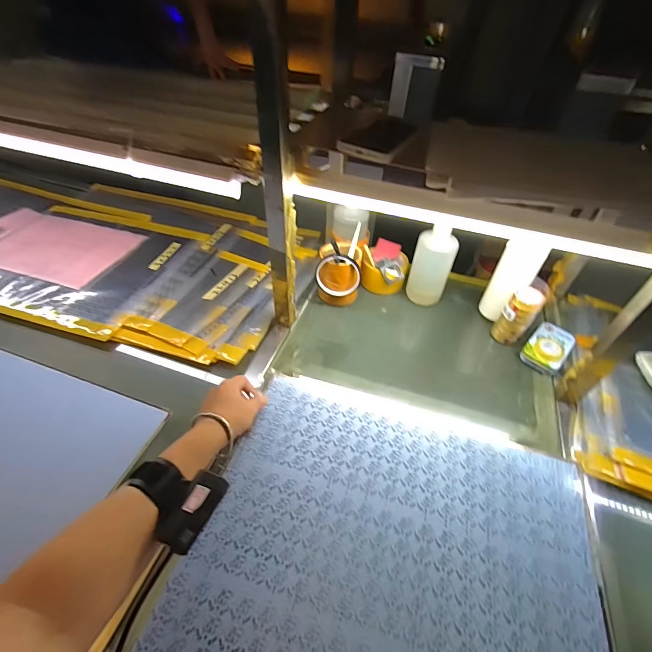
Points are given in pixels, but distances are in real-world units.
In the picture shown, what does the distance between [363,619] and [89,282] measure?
2.419ft

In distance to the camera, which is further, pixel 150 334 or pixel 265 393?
pixel 150 334

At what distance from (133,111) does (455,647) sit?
1957 millimetres

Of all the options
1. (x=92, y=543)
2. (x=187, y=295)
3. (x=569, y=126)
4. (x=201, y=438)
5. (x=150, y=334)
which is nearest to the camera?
(x=92, y=543)

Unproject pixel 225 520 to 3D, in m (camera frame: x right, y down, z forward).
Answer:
(-0.125, 0.242, 0.434)

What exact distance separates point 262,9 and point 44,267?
2.250 ft

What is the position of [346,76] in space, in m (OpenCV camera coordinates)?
(0.035, -0.422, 0.592)

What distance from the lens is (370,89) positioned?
1303mm

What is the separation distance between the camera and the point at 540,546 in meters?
0.426

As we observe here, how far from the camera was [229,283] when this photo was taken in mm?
735

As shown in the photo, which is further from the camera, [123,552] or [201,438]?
[201,438]

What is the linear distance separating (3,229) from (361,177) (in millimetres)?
836

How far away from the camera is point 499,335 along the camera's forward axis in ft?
2.166

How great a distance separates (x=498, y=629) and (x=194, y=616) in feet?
1.071

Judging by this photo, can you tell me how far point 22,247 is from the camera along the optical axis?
2.542 feet

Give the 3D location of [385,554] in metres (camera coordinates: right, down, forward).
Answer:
(0.071, 0.273, 0.419)

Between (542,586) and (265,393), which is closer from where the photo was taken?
(542,586)

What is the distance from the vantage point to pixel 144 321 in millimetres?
645

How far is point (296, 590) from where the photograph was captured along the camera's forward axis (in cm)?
39.2

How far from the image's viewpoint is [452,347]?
29.10 inches

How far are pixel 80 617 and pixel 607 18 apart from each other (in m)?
2.027

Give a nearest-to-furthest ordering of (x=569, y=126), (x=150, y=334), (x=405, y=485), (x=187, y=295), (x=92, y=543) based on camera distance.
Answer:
(x=92, y=543), (x=405, y=485), (x=150, y=334), (x=187, y=295), (x=569, y=126)

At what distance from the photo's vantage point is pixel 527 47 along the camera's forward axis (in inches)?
77.33
